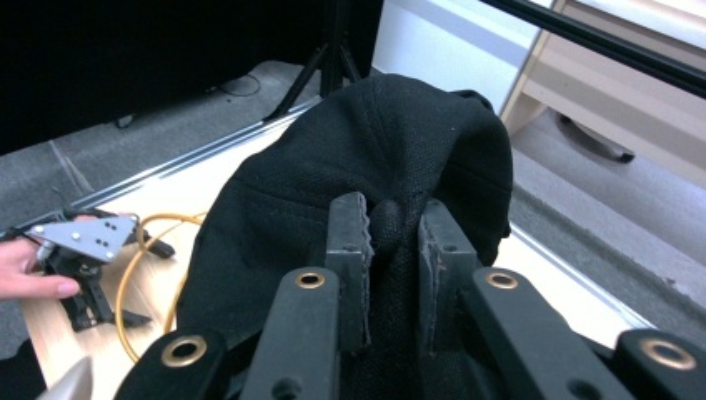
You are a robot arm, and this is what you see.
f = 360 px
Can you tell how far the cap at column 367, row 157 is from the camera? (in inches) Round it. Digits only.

5

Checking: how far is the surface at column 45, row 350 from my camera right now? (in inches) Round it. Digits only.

16

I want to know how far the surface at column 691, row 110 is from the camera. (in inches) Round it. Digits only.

42

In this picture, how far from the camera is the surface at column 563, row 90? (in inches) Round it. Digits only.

51

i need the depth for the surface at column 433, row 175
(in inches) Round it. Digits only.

4

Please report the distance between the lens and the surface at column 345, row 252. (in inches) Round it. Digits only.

3

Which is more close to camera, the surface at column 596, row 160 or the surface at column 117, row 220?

surface at column 117, row 220

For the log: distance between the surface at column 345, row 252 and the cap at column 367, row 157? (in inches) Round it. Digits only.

2

